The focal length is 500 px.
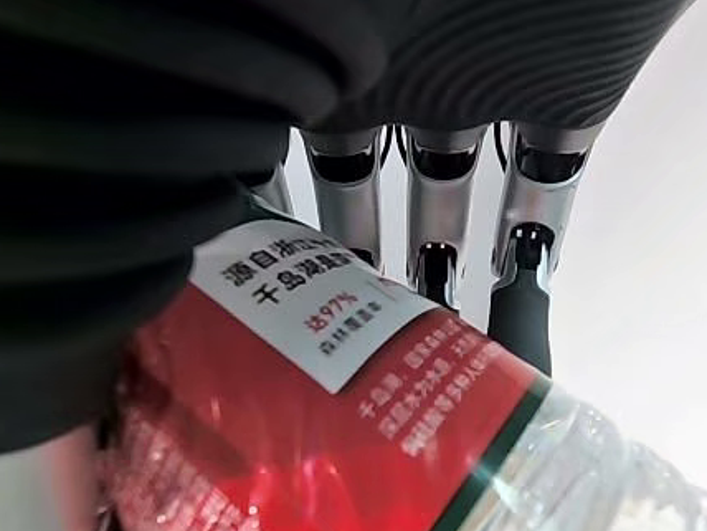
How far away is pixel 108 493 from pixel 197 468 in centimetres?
2.2

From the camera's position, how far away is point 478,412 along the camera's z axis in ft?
0.20

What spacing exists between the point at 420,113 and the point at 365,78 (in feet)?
0.07

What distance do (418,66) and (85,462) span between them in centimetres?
7.0

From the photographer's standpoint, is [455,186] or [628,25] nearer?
[628,25]

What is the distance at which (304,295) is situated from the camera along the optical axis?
7.5 centimetres

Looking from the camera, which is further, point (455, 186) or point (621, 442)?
point (455, 186)

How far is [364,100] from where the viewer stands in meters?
0.07

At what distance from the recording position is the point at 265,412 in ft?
0.21

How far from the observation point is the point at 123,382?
0.07 metres

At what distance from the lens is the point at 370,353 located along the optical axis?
6.7 cm

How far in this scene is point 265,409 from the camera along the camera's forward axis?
0.07 m

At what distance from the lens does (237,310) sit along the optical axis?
0.241ft

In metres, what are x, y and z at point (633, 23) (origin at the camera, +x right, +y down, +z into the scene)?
(0.035, -0.030, 0.060)

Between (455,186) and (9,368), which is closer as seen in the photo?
(9,368)

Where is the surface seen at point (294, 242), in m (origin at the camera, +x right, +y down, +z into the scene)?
(-0.010, -0.004, 0.084)

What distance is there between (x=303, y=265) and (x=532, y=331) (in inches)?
2.58

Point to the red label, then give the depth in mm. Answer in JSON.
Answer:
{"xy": [341, 492], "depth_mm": 59}
